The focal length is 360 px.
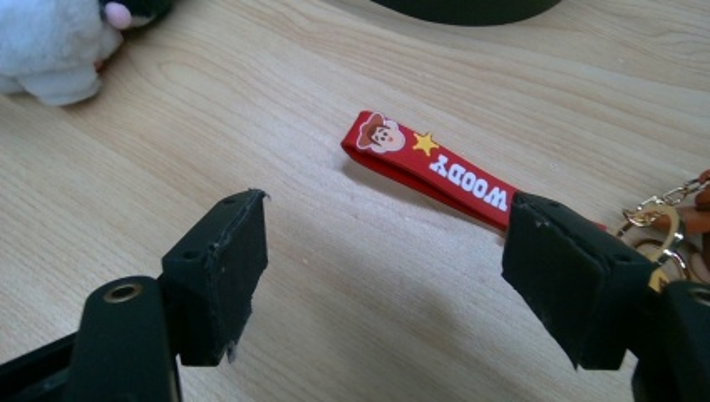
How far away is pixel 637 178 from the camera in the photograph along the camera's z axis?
5.85 inches

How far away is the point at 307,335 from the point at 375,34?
145 millimetres

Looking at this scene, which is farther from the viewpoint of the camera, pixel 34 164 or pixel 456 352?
pixel 34 164

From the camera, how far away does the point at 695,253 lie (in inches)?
5.12

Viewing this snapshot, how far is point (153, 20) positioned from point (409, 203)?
0.525 feet

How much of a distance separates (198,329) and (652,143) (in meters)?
0.188

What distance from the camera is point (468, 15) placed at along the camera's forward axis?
0.589 feet

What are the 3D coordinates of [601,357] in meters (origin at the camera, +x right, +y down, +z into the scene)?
(0.050, 0.031, 0.073)

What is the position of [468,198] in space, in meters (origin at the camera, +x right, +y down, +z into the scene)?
(0.042, -0.001, 0.135)

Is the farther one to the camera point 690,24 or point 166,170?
point 690,24

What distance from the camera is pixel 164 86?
6.52 inches

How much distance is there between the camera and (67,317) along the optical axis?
0.122 meters

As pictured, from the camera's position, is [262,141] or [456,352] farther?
[262,141]

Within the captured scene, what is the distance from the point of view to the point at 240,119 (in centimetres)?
15.8

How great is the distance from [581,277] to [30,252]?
0.569 feet

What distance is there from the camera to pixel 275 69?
17.1 centimetres

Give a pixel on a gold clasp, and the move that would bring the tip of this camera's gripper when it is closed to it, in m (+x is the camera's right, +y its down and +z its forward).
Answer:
[662, 221], offset (0.102, -0.001, 0.018)

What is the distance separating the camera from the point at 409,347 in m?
0.119
